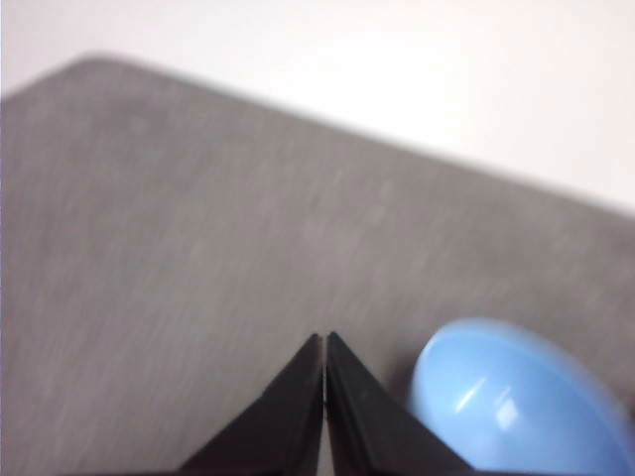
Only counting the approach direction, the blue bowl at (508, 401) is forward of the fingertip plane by 15.1 centimeters.
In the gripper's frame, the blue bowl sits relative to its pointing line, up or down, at 14.6 centimeters down.
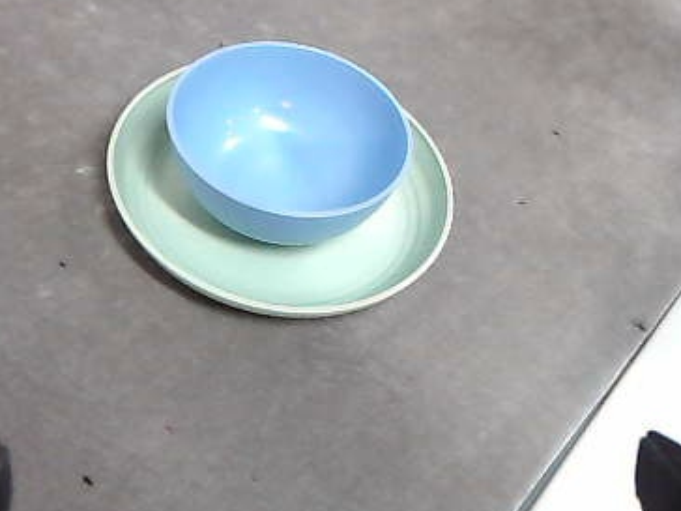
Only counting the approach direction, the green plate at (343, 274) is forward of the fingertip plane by 33.4 centimeters.
